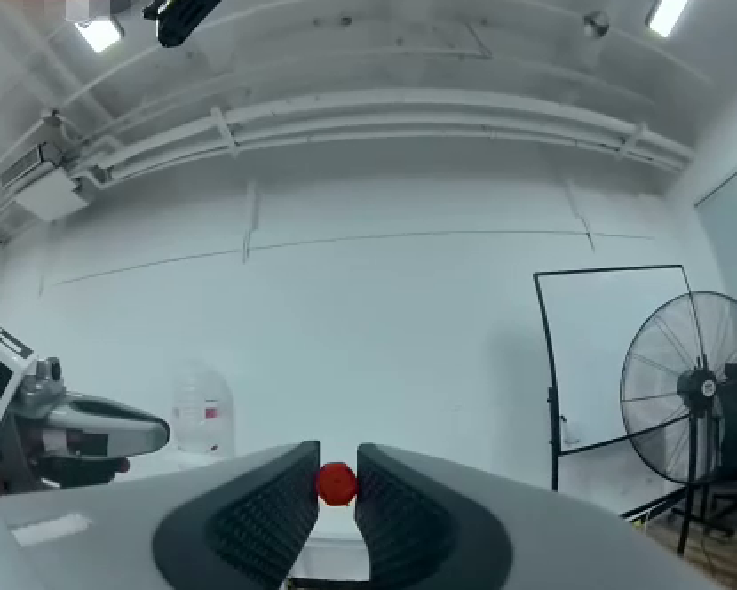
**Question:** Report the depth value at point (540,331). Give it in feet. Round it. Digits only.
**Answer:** 5

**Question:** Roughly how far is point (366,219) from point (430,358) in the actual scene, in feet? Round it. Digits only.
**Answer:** 3

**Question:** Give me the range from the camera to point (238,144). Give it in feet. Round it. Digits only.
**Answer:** 5

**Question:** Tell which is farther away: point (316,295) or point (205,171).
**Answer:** point (205,171)

